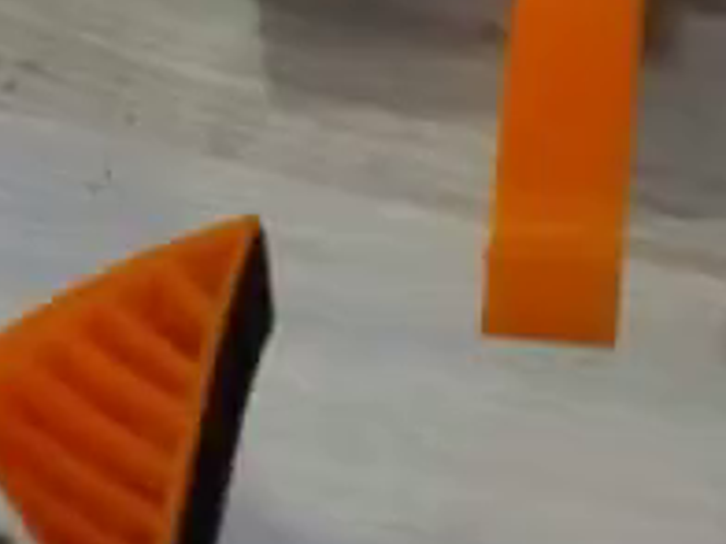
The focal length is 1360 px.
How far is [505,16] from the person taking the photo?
0.26 metres

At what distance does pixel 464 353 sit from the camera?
0.31 m

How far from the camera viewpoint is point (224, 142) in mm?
286

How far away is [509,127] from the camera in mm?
195

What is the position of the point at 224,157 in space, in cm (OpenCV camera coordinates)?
(-2.8, -2.4, 28.8)

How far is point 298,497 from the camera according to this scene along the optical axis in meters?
0.34

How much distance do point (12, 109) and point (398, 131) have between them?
80mm

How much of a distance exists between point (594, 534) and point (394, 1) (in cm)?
14.5

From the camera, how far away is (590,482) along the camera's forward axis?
321 mm

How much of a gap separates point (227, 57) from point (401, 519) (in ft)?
0.42

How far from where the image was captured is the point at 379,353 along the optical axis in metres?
0.31

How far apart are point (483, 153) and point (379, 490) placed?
9.9 cm

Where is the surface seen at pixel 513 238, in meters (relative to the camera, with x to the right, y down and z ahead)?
(0.021, -0.005, 0.191)

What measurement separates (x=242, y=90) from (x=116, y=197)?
0.04m

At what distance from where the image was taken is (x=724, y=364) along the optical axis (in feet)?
0.97

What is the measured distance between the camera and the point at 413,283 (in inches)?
11.73

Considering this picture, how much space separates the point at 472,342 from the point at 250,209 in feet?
0.19

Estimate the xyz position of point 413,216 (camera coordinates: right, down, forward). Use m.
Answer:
(0.011, -0.012, 0.288)
